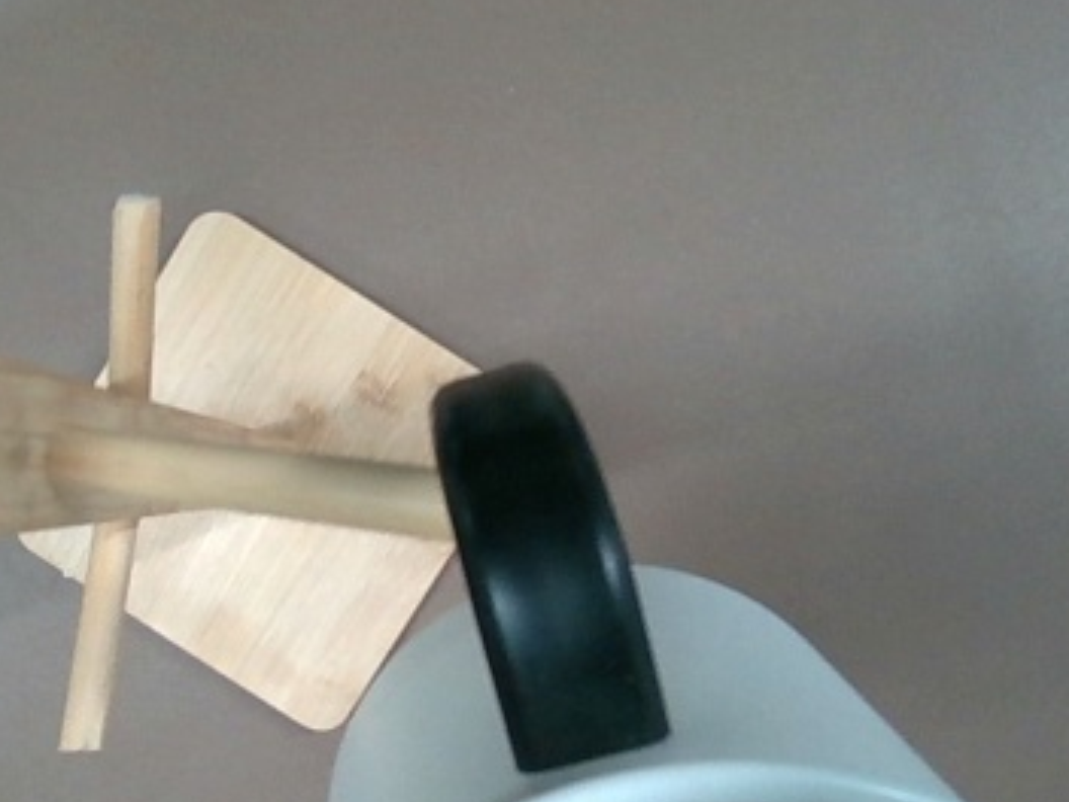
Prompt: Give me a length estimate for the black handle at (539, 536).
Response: Approximately 42 mm.

